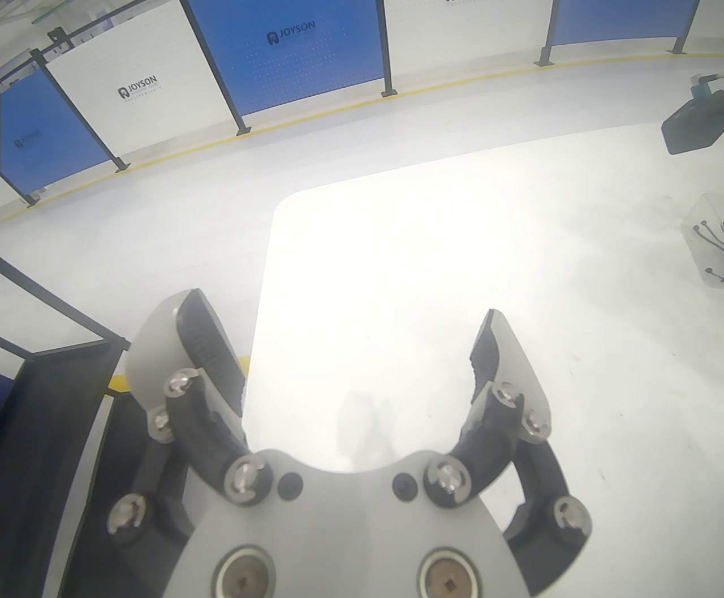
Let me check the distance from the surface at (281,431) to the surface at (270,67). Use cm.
317.2 centimeters.

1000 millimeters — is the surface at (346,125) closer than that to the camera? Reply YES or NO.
NO.

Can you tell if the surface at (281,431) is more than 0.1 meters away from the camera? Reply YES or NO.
YES.

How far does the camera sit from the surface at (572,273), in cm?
27.5 centimeters.

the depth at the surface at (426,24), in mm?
2226 millimeters.

